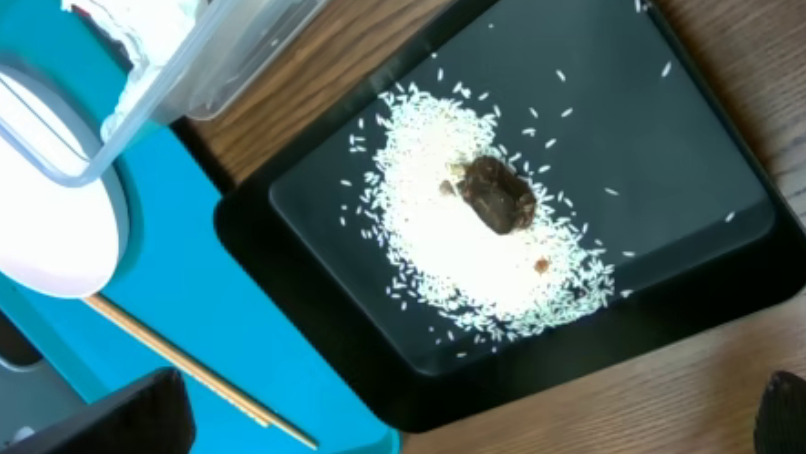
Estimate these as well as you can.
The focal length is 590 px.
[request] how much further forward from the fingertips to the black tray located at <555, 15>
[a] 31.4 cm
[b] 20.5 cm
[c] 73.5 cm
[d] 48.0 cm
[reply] [b] 20.5 cm
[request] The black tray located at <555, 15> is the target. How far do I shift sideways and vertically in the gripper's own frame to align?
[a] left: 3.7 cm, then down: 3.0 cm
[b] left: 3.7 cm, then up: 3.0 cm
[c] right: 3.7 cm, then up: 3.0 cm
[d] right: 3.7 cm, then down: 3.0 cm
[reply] [c] right: 3.7 cm, then up: 3.0 cm
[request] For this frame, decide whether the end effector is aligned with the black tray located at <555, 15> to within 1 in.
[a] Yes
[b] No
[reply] [b] No
